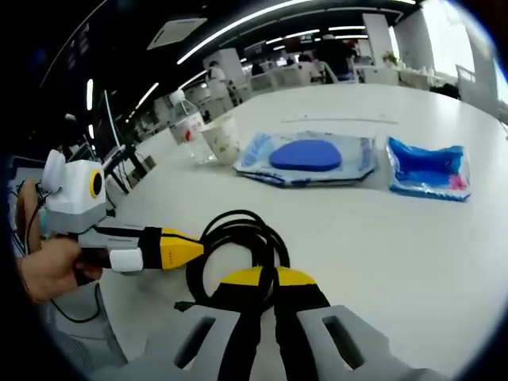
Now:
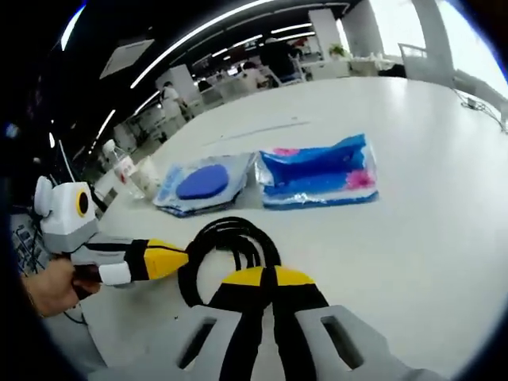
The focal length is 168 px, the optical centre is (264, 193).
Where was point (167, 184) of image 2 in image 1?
[254, 150]
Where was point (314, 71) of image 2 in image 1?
[368, 74]
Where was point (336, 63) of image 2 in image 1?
[389, 71]
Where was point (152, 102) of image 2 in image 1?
[198, 81]
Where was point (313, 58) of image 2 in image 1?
[364, 61]
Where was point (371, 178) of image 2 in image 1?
[463, 183]
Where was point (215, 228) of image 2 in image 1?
moved
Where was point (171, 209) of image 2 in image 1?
[267, 177]
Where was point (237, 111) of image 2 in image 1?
[310, 97]
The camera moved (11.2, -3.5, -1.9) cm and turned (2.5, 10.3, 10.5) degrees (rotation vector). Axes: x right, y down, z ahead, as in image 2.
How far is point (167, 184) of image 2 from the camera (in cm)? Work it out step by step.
Match in image 1: (254, 150)
Lens distortion: too large to triangulate
Estimated depth ≈ 29.3 cm
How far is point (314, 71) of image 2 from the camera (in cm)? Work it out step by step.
Match in image 1: (368, 74)
Lens distortion: too large to triangulate
Estimated depth ≈ 215.8 cm
